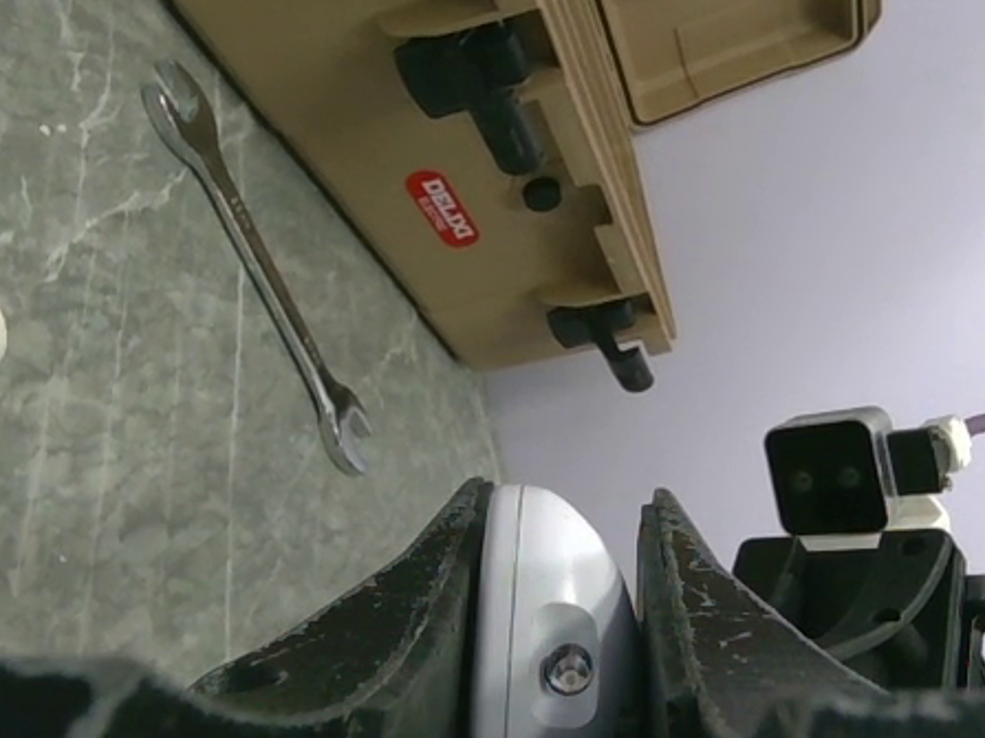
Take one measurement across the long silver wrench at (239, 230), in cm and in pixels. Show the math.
Physical size ≈ 22.7 cm
Edge pixels: (156, 66), (362, 473)
Size in pixels = √((362 - 156)² + (473 - 66)²) = 456 px
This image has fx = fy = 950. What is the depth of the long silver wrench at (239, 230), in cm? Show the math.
Distance from the camera = focal length · physical size / size in pixels = 950 · 22.7 / 456 = 47.3 cm
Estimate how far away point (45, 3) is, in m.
0.36
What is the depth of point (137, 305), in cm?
37.1
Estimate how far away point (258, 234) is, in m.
0.48
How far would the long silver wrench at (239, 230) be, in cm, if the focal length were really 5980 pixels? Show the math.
Distance from the camera = focal length · physical size / size in pixels = 5980 · 22.7 / 456 = 297.7 cm
